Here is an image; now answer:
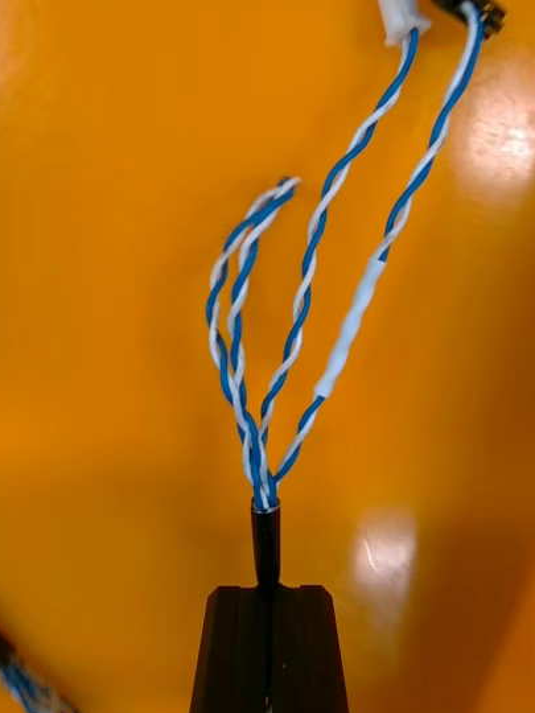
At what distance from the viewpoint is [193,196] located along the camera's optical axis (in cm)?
8.9

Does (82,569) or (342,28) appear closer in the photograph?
(342,28)

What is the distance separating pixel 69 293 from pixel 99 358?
0.013 meters

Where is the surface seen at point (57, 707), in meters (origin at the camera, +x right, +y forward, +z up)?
(-0.050, 0.124, -0.083)

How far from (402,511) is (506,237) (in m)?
0.061

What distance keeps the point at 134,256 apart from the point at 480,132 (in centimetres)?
6.4

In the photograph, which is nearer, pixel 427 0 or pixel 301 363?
pixel 427 0

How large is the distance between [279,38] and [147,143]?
0.088 ft

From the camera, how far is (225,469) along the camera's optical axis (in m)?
0.108

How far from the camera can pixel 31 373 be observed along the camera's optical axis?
0.321 feet

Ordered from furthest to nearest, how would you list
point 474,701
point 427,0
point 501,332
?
1. point 474,701
2. point 501,332
3. point 427,0

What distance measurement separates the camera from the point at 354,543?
0.384ft

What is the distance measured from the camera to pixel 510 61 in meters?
0.084

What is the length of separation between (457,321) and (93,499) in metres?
0.082

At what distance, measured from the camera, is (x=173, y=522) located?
112 mm

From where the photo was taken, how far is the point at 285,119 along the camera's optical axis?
0.280 feet

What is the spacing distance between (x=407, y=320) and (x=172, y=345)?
45 millimetres

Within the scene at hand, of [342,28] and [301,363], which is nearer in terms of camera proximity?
[342,28]

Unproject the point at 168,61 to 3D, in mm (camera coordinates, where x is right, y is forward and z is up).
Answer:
(-16, 81, 47)

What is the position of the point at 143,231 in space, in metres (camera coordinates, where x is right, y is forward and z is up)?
(-0.022, 0.090, 0.022)

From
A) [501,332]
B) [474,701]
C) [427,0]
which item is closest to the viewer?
[427,0]

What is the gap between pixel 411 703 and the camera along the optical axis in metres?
0.137

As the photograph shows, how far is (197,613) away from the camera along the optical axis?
0.397ft
